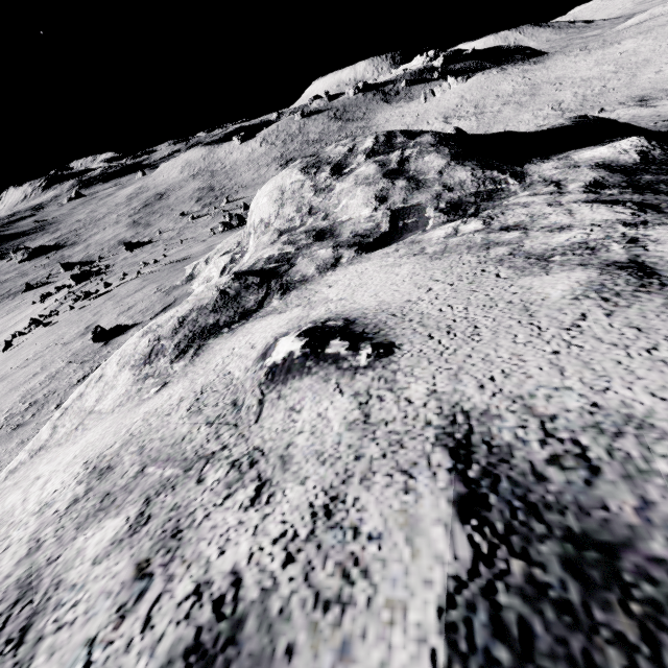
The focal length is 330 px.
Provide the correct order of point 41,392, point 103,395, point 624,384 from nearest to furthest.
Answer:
1. point 624,384
2. point 103,395
3. point 41,392

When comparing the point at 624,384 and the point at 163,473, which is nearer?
the point at 624,384

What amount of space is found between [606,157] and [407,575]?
16.5ft

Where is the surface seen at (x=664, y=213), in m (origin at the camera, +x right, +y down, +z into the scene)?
(2.29, -0.84, 2.32)

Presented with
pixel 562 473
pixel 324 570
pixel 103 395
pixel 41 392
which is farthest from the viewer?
pixel 41 392

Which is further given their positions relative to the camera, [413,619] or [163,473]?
[163,473]

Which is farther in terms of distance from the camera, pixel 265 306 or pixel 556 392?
pixel 265 306

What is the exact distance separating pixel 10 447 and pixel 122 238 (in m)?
67.1

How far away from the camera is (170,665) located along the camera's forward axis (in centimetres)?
87

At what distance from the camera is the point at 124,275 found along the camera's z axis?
15.7 metres

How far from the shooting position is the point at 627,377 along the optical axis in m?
1.27

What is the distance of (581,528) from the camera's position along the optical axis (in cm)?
91

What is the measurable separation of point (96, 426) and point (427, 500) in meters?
2.96

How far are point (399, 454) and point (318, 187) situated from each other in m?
5.67

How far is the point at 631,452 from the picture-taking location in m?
1.04

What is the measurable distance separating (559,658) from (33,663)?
1440mm

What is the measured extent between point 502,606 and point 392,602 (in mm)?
257

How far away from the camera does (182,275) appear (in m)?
10.5

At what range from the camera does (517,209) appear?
10.5ft

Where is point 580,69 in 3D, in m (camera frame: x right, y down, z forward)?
(35.27, -37.80, 47.72)

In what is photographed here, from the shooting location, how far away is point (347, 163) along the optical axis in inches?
245

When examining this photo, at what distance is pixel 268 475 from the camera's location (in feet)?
4.50

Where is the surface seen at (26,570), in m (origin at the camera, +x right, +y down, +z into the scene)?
(-1.28, 0.98, 1.39)
